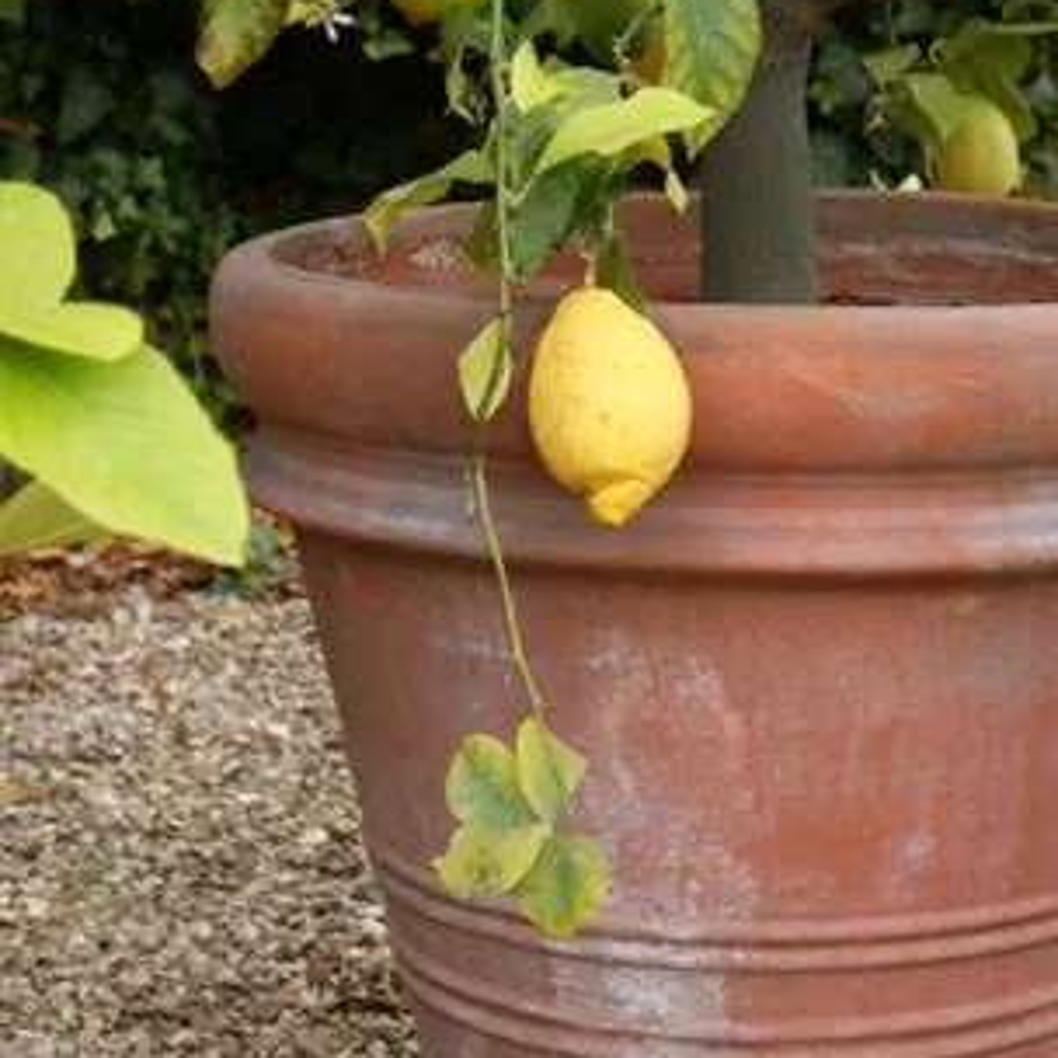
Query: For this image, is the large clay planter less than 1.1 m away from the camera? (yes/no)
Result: no
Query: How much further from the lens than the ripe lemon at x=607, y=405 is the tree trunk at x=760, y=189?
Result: 0.47 m
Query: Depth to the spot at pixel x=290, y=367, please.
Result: 2.02 m
